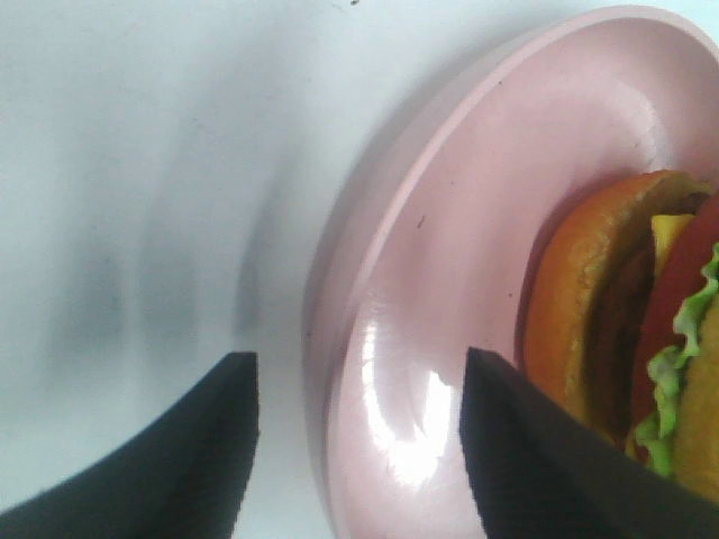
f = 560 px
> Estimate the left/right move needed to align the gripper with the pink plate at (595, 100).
8.4 centimeters right
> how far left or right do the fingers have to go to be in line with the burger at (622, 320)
7.7 centimeters right
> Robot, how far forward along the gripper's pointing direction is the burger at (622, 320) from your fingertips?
roughly 4.3 centimeters
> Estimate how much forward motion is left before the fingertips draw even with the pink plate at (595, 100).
roughly 9.8 centimeters
